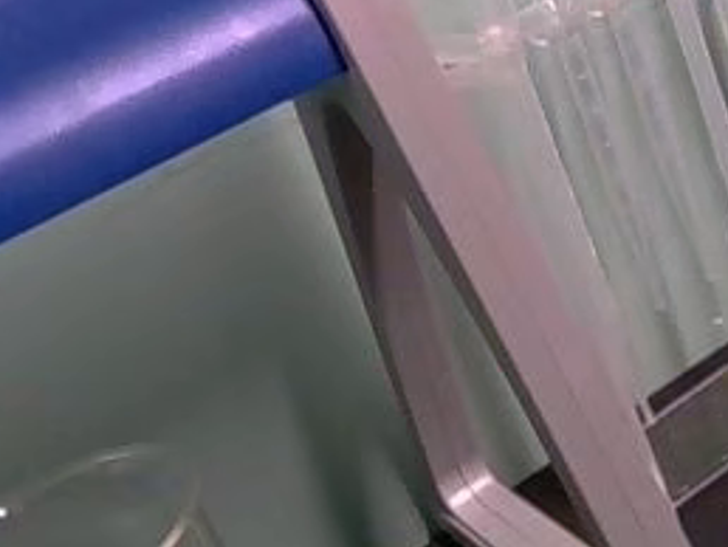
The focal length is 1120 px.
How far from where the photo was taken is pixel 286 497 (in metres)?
0.488

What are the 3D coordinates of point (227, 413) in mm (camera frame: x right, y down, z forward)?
(-56, 56, 468)

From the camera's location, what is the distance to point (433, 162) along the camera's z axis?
0.302m

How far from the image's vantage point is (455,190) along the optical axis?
1.006 ft

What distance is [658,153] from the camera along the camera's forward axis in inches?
19.62

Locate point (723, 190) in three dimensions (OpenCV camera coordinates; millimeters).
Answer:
(167, -39, 516)

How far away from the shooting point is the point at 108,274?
43.2 cm

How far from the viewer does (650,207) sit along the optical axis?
501 millimetres

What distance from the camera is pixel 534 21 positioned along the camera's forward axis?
0.458 meters

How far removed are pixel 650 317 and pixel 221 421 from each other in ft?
0.650

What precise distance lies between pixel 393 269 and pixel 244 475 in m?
0.122

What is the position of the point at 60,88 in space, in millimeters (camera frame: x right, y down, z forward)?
(-75, -46, 270)

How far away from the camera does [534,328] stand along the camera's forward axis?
319 millimetres

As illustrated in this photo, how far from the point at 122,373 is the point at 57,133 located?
0.190 metres

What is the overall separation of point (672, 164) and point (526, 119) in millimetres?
102

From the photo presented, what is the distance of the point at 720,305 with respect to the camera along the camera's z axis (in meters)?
0.523

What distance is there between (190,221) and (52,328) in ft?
0.216
